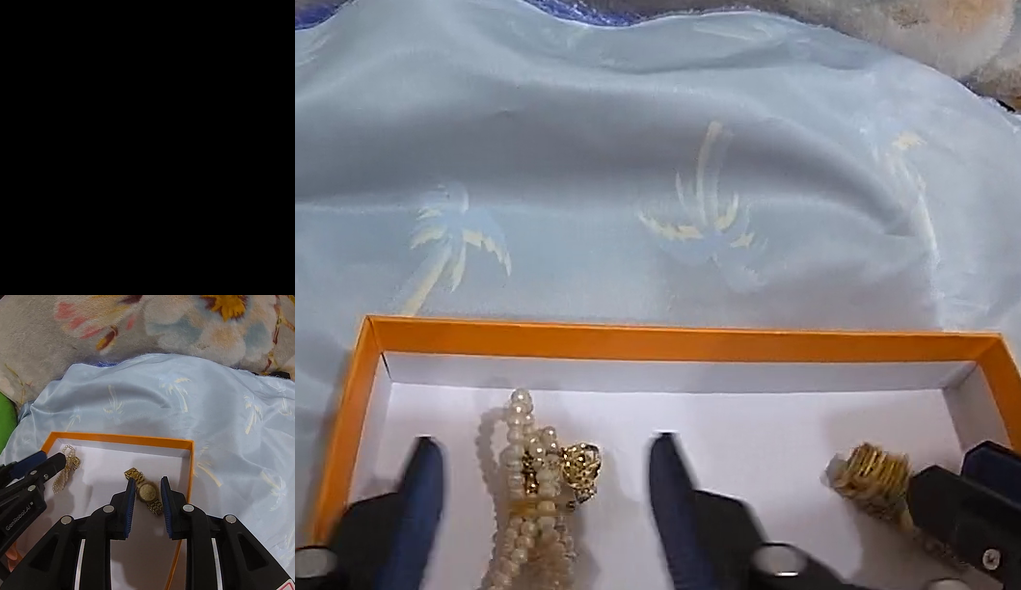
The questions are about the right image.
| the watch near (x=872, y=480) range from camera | 6.4 in |
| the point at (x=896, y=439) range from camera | 7.2 in |
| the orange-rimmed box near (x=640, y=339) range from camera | 6.3 in |
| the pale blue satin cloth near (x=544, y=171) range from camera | 7.2 in |
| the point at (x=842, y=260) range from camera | 7.7 in |
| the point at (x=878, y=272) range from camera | 7.8 in |
